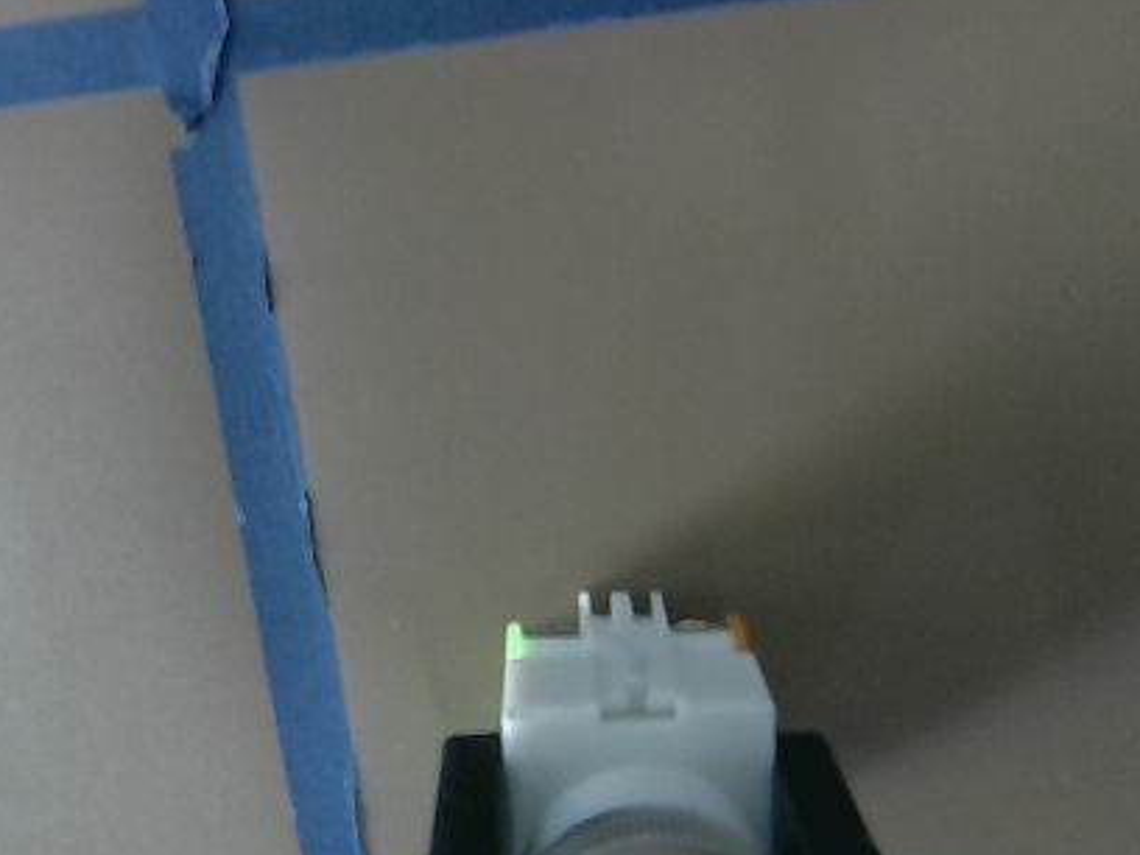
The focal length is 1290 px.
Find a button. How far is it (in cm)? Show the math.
Position in the image: (635, 719)
Edge pixels: (504, 803), (775, 803)
Span in the image = 775 - 504 = 271 px
Physical span ~ 2.9 cm
Distance = focal length * physical span / span in the image = 1290 * 2.9 / 271 = 13.8 cm
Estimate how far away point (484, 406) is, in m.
0.170
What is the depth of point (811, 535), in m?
0.173
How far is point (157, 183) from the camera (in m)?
0.166
